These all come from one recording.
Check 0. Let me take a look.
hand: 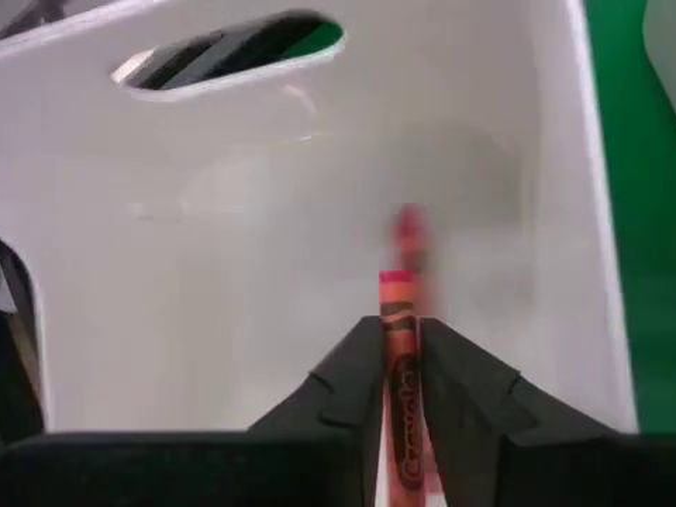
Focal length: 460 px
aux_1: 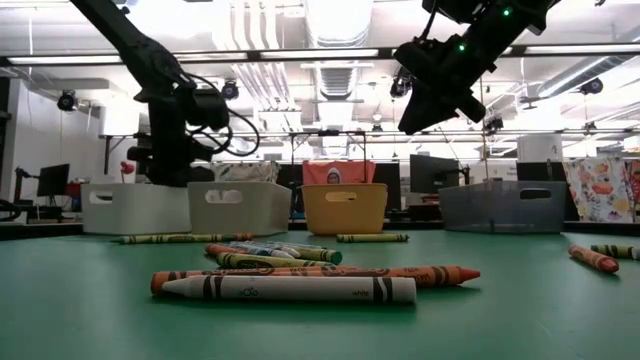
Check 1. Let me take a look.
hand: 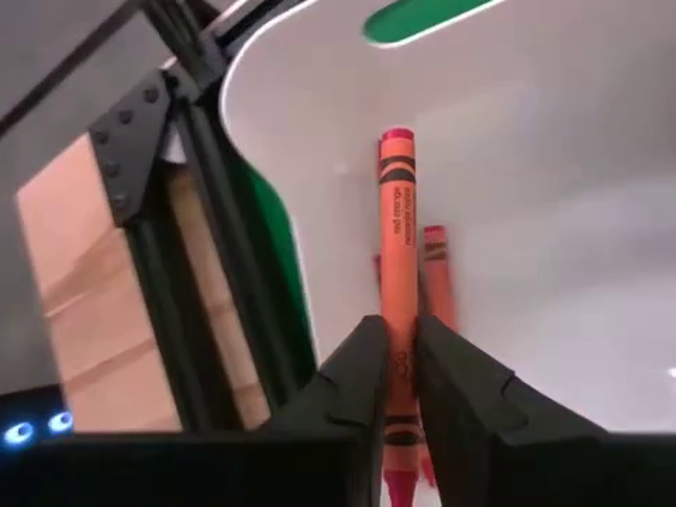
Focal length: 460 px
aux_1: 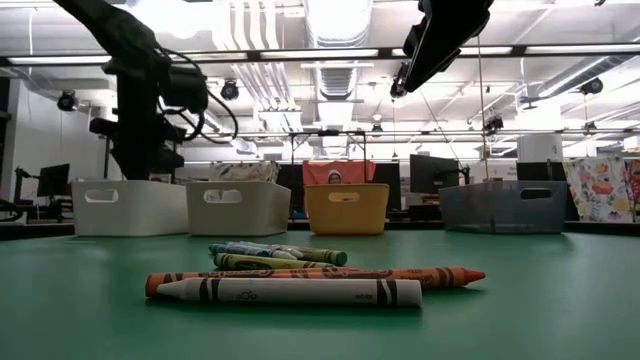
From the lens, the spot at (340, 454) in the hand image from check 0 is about 3.5 cm away.
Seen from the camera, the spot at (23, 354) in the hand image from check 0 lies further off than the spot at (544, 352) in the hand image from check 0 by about 7.8 cm.
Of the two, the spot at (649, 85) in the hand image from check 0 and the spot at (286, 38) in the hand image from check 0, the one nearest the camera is the spot at (649, 85) in the hand image from check 0.
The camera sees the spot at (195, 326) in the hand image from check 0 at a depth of 15.7 cm.
